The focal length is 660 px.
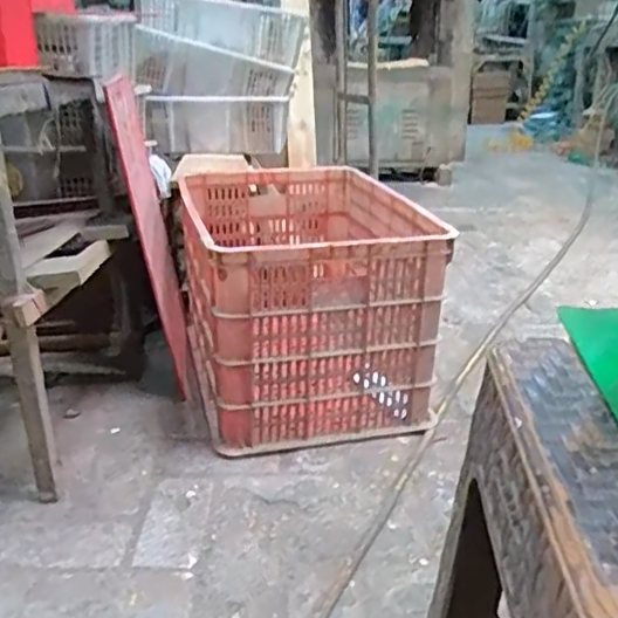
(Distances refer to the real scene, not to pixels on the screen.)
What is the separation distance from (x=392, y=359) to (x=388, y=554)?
0.356m

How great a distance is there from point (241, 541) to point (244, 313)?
1.152ft

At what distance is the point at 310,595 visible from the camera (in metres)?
0.860

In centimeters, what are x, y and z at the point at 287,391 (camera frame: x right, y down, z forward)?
(-3.7, 14.2, 114.1)

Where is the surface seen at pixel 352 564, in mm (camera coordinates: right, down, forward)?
(60, 351, 907)

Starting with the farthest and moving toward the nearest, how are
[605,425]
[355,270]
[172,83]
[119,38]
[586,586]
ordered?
[172,83] → [119,38] → [355,270] → [605,425] → [586,586]

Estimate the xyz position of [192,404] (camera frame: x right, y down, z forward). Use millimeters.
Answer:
(-235, 192, 1333)

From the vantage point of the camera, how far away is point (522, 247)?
7.666ft

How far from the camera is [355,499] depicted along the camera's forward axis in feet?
3.492

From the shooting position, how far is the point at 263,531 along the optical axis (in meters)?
0.993

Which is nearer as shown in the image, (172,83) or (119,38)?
(119,38)

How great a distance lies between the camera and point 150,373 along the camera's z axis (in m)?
1.420

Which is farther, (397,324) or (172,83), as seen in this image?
(172,83)

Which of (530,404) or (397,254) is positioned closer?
(530,404)

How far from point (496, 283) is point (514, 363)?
1633 mm

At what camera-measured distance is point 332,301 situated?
43.31 inches

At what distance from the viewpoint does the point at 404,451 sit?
1197 millimetres

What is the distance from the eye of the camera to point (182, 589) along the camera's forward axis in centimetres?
88.1

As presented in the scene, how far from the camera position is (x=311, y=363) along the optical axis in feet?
3.709

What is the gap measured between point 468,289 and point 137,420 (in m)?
1.079

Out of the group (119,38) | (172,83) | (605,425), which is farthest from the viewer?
(172,83)

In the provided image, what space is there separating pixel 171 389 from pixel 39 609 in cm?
58.5

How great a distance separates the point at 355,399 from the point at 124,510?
1.429ft
